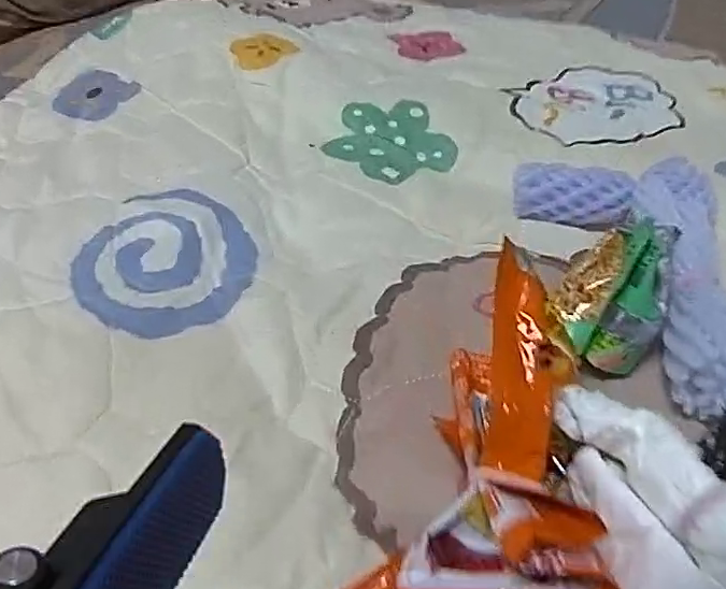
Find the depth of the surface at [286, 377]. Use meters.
About 0.304 m.
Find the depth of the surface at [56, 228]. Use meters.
About 0.372 m.
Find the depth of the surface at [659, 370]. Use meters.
About 0.286 m.
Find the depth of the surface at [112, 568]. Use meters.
About 0.078 m.
